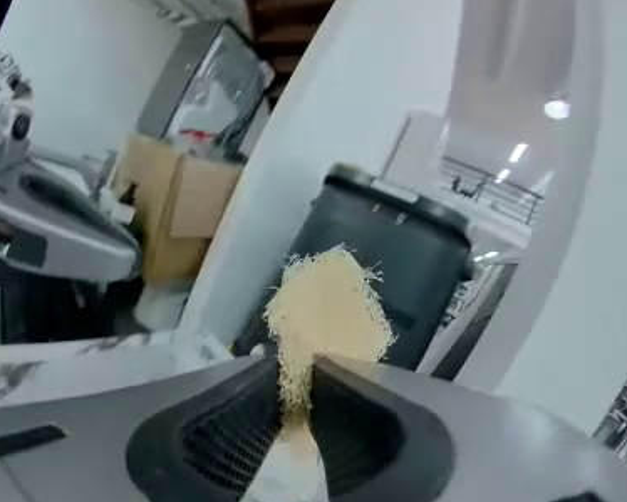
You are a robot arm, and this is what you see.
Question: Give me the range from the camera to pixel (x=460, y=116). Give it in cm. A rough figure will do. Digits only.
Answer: 418

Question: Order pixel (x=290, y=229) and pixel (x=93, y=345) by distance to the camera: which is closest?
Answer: pixel (x=93, y=345)

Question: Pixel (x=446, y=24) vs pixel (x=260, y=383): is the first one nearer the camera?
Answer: No

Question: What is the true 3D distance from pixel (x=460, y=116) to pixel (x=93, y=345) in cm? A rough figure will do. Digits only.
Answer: 573

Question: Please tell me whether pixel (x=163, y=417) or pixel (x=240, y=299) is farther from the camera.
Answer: pixel (x=240, y=299)

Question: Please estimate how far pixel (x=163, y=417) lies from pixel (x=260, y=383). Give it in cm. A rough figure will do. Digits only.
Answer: 5

